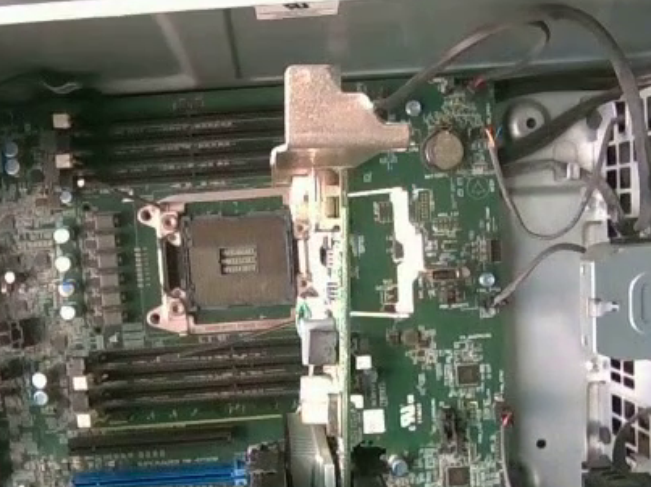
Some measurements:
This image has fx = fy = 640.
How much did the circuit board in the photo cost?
I can't tell what the board cost from the photo.
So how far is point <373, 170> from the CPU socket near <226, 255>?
~9.1 centimeters
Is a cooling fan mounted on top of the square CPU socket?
No, the square CPU socket has no fan on top of it.
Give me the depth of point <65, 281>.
~33.2 centimeters
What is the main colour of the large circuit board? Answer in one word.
Green
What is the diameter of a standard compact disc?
A standard compact disc is 12 centimetres across.
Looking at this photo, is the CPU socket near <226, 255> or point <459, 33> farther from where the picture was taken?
the CPU socket near <226, 255>
